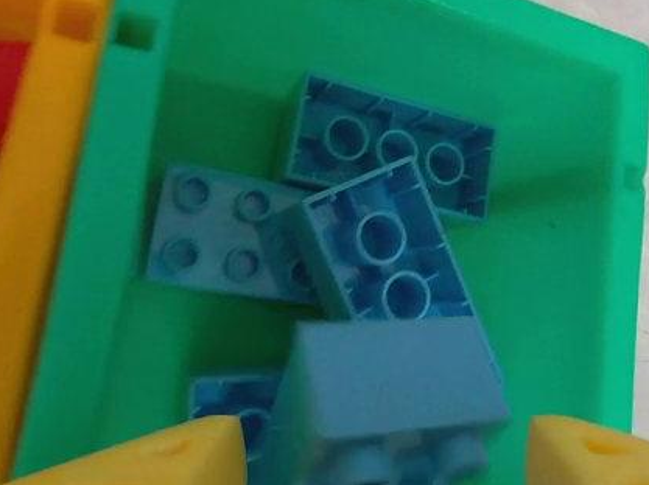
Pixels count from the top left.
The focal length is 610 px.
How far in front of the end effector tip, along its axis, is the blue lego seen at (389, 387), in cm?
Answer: 0.8 centimetres
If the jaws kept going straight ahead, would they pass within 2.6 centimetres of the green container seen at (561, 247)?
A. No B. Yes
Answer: A. No
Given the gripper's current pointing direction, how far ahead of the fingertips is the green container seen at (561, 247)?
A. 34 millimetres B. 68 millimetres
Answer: B. 68 millimetres
